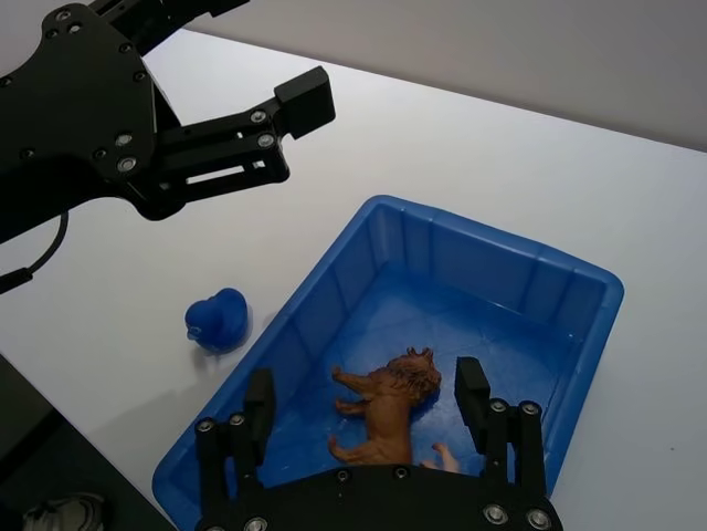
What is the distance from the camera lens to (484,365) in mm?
314

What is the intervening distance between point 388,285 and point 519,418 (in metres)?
0.22

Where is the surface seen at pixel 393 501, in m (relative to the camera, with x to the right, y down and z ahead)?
(0.010, 0.056, 0.103)

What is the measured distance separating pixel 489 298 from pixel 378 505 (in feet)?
0.84

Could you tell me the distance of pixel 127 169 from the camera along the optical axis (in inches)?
5.08

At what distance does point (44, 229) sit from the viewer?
0.48 meters

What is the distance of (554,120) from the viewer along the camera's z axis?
18.06 inches

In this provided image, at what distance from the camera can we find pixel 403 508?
0.10m

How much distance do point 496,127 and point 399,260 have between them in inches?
8.27

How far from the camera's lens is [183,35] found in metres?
0.69

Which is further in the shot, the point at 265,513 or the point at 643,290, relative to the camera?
the point at 643,290

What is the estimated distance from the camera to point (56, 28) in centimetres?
15.2

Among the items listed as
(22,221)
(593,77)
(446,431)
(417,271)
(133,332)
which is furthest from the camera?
(593,77)

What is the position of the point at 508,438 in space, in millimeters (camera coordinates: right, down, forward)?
(52, 57, 144)

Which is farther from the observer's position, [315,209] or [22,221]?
[315,209]

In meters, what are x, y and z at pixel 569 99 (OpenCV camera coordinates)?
(0.230, -0.176, 0.455)

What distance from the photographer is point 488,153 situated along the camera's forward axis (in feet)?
1.46

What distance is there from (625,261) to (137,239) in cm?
45.4

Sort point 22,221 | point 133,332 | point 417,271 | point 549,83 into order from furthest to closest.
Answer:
point 549,83 > point 133,332 > point 417,271 > point 22,221

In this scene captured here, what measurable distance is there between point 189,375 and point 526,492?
30.5cm

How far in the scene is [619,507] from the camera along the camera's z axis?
25.5cm

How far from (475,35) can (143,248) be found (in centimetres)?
41.6

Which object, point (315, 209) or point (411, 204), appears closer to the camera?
point (411, 204)
